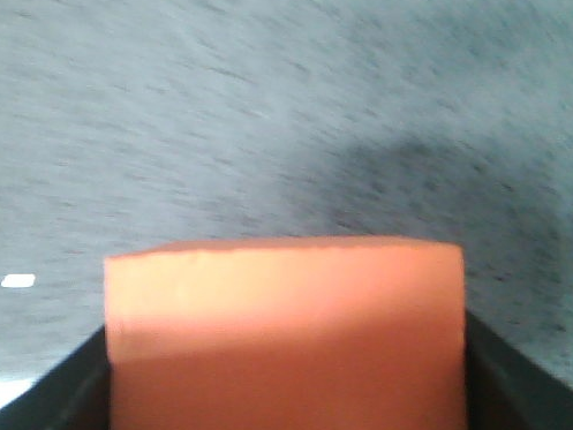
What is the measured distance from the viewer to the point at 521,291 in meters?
0.22

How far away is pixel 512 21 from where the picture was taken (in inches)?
8.83

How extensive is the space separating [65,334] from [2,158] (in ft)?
0.24

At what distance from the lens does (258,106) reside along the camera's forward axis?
0.23m

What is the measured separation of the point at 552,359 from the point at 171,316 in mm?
175

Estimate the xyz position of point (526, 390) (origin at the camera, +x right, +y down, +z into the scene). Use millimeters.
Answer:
(32, 23, 77)

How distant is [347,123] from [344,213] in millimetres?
36

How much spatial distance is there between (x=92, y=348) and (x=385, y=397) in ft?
0.15

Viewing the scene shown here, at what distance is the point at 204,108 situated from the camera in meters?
0.23

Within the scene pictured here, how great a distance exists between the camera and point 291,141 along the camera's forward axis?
224 millimetres

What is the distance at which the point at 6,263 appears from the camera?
22.5 cm

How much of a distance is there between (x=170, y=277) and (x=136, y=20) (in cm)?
16.7

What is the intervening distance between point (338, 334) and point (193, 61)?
0.540 feet

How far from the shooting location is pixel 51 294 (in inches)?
8.81

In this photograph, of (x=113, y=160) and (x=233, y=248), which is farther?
(x=113, y=160)

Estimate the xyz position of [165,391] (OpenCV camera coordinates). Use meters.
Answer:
(-0.017, 0.024, 0.080)

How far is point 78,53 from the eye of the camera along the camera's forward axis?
8.99 inches

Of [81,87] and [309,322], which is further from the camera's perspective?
[81,87]

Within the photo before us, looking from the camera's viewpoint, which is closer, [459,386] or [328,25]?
[459,386]

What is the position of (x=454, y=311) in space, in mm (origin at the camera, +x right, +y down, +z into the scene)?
(27, 15, 92)

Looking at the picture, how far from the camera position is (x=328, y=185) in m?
0.22
